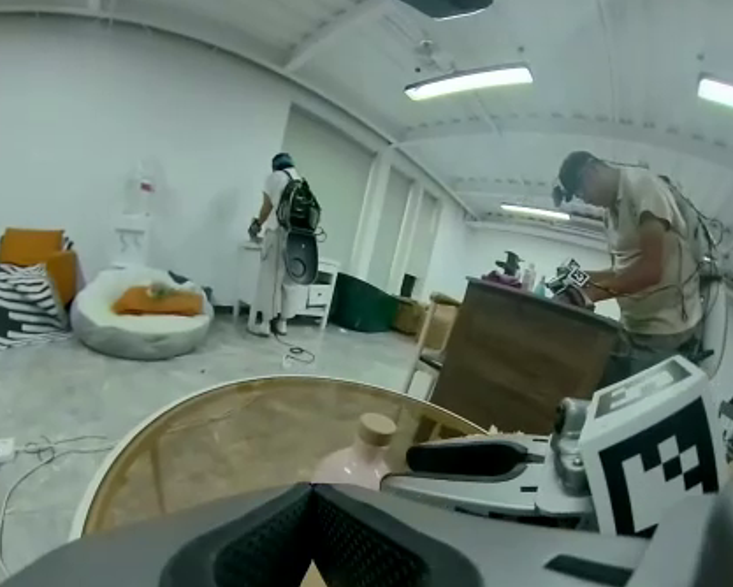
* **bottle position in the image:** [361, 454]
